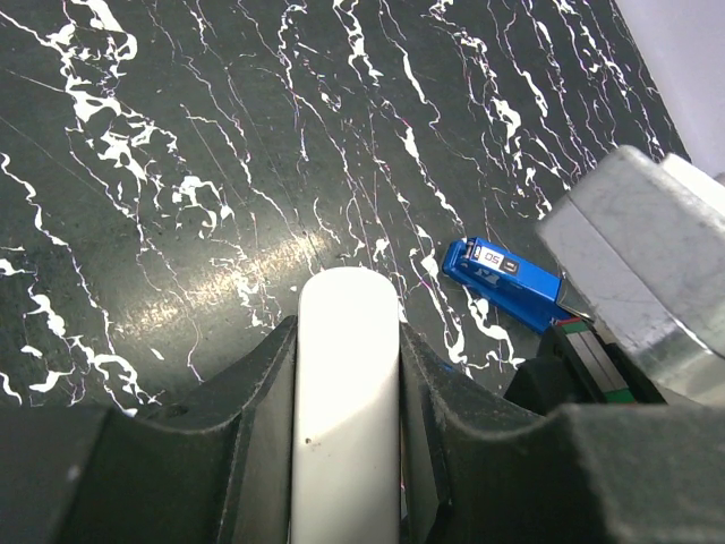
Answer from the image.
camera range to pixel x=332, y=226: 35 cm
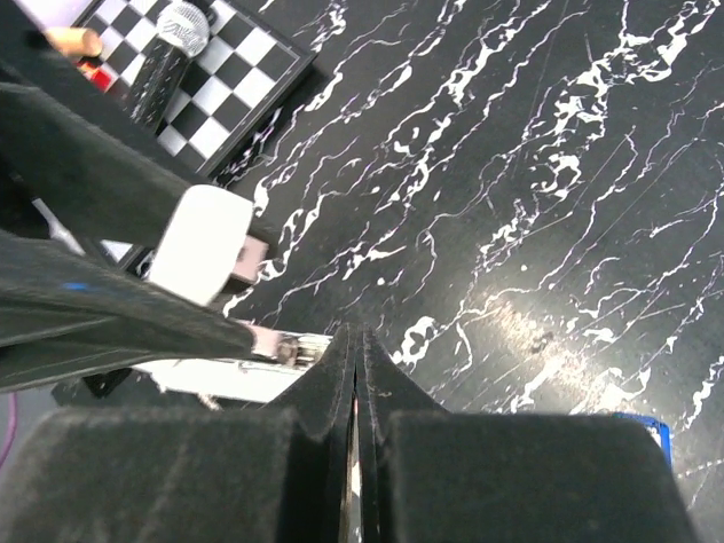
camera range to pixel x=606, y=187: 38 cm
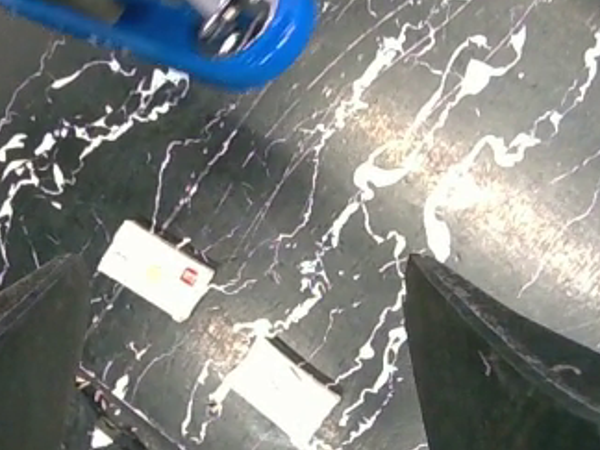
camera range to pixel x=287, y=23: 19 cm
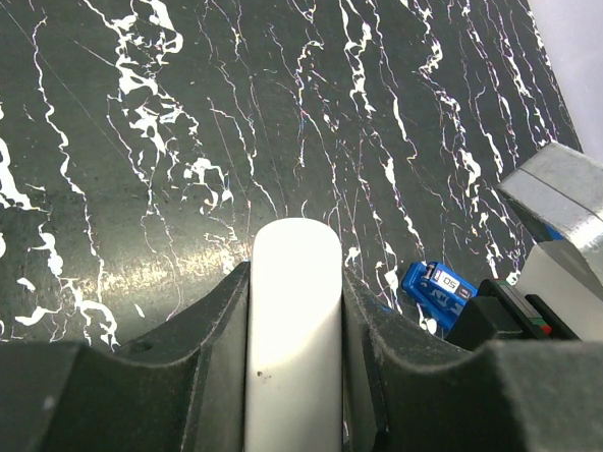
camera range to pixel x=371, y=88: 42 cm
